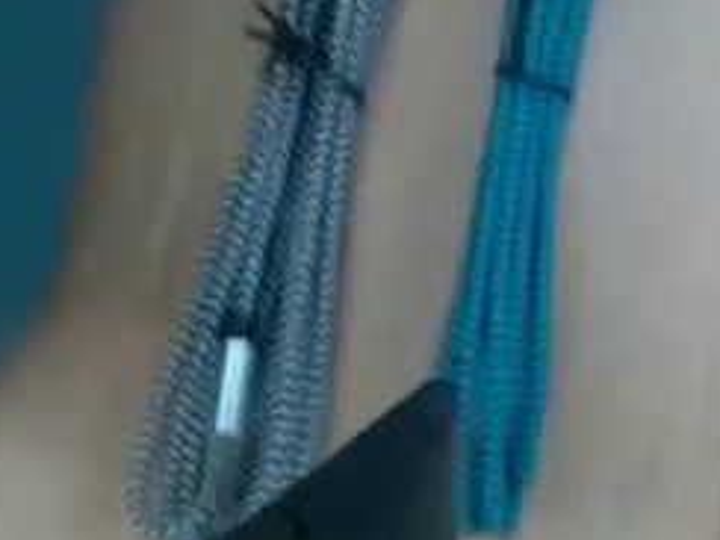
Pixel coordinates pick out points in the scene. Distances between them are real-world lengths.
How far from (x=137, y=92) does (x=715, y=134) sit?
0.114 m

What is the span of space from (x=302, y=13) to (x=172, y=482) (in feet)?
0.288

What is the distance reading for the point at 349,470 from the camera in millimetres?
83

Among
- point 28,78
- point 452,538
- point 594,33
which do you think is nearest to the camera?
point 452,538

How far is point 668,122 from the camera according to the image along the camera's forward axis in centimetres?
17.9

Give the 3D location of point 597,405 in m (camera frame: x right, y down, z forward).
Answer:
(0.045, 0.025, 0.175)

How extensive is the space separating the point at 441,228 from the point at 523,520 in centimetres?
5.7

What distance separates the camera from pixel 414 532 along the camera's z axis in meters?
0.080

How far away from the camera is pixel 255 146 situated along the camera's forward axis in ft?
0.595

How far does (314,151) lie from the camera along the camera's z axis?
0.179 m

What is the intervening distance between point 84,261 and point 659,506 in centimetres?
11.9

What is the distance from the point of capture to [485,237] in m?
0.169

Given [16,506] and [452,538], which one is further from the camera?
[16,506]

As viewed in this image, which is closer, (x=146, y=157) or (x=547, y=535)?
(x=547, y=535)

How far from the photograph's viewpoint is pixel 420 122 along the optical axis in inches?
7.34

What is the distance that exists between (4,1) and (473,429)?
10.0 cm

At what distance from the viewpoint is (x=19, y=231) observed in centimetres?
17.0

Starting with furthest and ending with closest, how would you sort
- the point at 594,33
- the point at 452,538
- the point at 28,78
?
1. the point at 594,33
2. the point at 28,78
3. the point at 452,538

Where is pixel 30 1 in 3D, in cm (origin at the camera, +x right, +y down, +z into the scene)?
(-5.1, -4.2, 15.8)

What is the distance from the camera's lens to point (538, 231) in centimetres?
17.0

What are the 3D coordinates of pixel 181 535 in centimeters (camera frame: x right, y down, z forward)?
(-3.1, 4.7, 17.8)

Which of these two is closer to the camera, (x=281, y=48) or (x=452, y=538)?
(x=452, y=538)

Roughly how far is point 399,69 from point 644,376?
76mm
